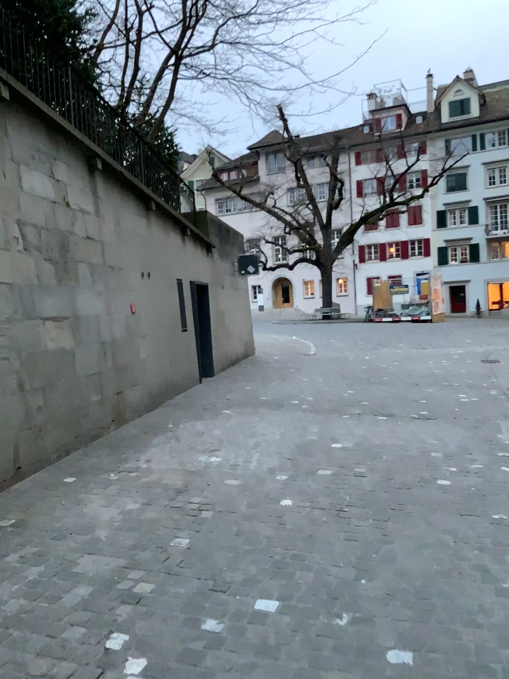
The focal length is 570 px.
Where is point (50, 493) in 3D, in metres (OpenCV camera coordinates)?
(-1.48, 1.17, 4.12)

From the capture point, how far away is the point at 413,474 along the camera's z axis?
4.37 m

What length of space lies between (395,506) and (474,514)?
0.49 m

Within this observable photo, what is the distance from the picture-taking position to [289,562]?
9.63ft

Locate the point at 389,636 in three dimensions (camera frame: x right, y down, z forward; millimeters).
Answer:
(545, 1218, 2266)

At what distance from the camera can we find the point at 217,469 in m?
4.62

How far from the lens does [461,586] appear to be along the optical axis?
8.70 feet

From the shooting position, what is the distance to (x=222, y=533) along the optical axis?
3332 millimetres

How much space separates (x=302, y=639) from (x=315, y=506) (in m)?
1.51

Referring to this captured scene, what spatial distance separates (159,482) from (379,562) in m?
1.93

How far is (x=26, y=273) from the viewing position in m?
4.91

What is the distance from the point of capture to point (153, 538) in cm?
327

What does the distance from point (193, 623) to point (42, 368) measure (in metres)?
3.18

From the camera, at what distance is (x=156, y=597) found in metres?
2.61

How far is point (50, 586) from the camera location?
274 centimetres

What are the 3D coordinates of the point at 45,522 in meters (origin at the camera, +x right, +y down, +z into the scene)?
(-1.31, 1.20, 3.57)
